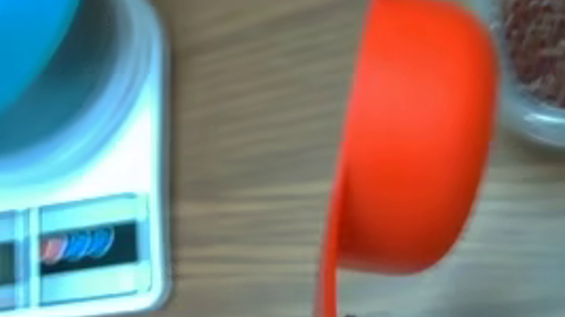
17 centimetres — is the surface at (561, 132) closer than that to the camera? No.
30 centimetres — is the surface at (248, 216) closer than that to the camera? No.
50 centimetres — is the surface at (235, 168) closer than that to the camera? Yes.
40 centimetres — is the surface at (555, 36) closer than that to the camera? Yes.
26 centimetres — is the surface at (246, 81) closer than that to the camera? No.
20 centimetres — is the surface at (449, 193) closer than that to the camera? Yes.
